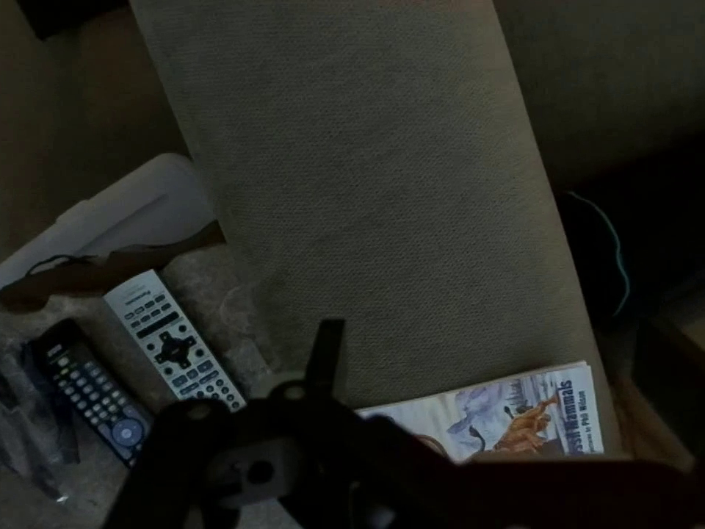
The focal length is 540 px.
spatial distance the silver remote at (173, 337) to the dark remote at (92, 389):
3.3 inches.
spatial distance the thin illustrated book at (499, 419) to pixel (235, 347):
10.1 inches.
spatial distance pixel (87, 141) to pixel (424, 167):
32.7 inches.
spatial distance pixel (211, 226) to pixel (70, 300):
8.2 inches.
